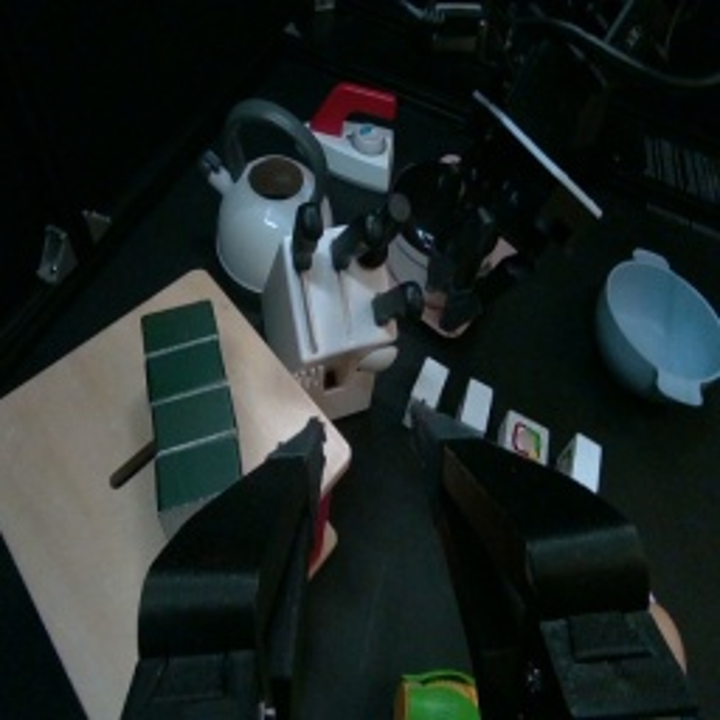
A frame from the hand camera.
(1) From this vantage point, how far off is the surface at (189, 448) in meters?
Solution: ~0.202 m
(2) Judging by depth only, is the surface at (532, 383) nearer to the viewer than the surface at (622, 558)?
Solution: No
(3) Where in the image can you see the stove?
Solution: I can't answer that: there isn't a stove in the photo.
(4) Find a cutting board and give the pixel.
Solution: (80, 462)
(5) Find the blue bowl. Give the pixel, then the depth in meters.
Solution: (662, 310), 0.487 m
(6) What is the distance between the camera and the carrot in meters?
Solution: This image doesn't seem to have a carrot in it.
(7) What's the distance between the surface at (150, 198) and the kettle near (268, 215) in meters?
Solution: ~0.159 m
